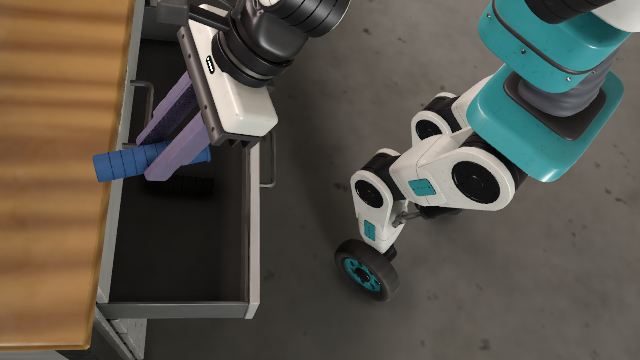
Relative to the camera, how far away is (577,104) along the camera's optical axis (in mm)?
901

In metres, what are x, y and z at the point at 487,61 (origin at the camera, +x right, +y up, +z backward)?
(0.677, 0.479, -2.135)

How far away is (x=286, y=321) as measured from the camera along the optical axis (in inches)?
59.63

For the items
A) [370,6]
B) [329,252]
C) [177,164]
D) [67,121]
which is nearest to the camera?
[177,164]

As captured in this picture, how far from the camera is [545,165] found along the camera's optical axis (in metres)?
0.89

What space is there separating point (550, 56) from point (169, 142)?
554 mm

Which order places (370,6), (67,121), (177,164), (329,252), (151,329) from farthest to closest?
(370,6), (329,252), (151,329), (67,121), (177,164)

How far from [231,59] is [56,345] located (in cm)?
35.1

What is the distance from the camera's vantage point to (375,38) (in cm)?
206.1

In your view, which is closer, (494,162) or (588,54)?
(588,54)

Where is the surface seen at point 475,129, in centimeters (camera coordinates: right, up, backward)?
(27.2, 8.8, -92.4)

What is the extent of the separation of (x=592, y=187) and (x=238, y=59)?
1.87 m

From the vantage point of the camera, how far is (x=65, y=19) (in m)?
0.71

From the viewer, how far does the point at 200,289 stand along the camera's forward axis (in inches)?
36.01

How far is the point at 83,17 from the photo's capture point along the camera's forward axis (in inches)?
28.38

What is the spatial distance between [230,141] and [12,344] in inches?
12.17

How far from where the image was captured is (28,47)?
2.241ft

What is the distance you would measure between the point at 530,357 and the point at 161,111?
148.2 centimetres

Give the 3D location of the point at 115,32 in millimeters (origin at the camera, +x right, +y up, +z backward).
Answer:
(-279, 201, -721)

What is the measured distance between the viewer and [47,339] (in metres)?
0.54

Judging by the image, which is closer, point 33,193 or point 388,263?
point 33,193

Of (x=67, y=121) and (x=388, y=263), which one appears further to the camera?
(x=388, y=263)

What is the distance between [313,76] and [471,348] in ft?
3.47
